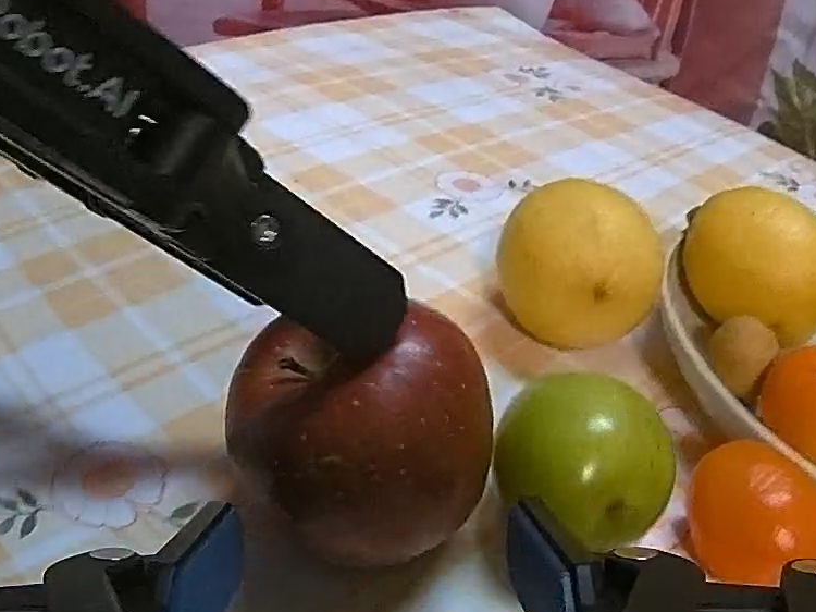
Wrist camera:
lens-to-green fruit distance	0.16 meters
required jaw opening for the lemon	0.05 meters
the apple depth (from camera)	0.15 meters
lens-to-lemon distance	0.24 meters
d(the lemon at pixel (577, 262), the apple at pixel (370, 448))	0.12 meters
